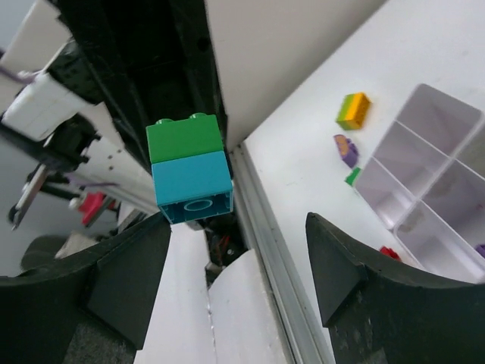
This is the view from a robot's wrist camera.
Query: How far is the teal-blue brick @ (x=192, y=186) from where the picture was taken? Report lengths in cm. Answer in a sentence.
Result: The teal-blue brick @ (x=192, y=186) lies at roughly 12.2 centimetres from the camera.
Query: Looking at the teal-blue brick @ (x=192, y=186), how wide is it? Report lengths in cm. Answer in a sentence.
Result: In reality, the teal-blue brick @ (x=192, y=186) is 3.1 centimetres wide.
